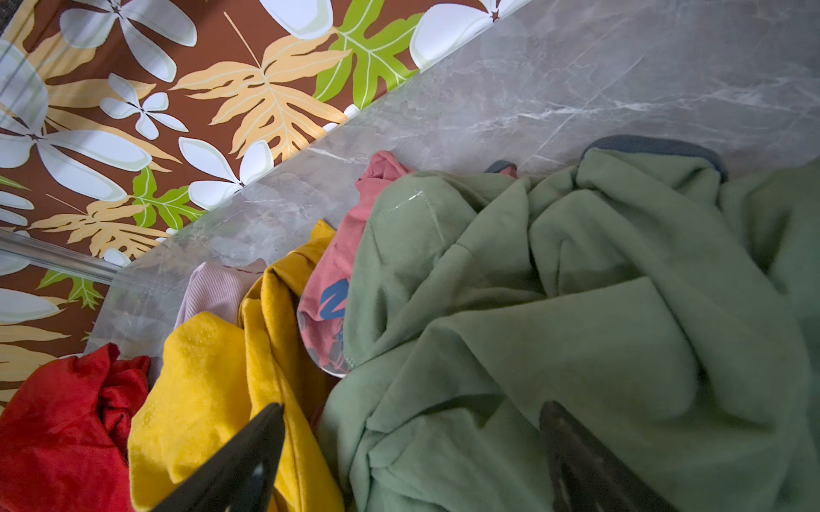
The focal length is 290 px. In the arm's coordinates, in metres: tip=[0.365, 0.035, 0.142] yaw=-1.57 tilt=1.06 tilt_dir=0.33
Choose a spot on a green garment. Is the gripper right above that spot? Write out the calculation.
Green garment: at (616, 286)
Where the gripper would land: (454, 420)
Gap right in the picture ≈ 0.073 m
Gap up in the picture ≈ 0.042 m
Picture right, in the arm's axes = (cos(yaw), sin(yaw)) = (cos(-1.57), sin(-1.57)) = (0.001, -1.000)
Picture up, in the arm's axes = (-sin(yaw), cos(yaw)) = (1.000, 0.001)
Move = gap right * picture right + gap up * picture up = 0.073 * (0.001, -1.000) + 0.042 * (1.000, 0.001) = (0.042, -0.073) m
Goal = tip + move = (0.365, 0.035) + (0.042, -0.073) = (0.407, -0.038) m
Distance to move = sqrt(0.042^2 + (-0.073)^2) = 0.084 m
Lined up (within 0.02 m)? 0.084 >= 0.02, so no
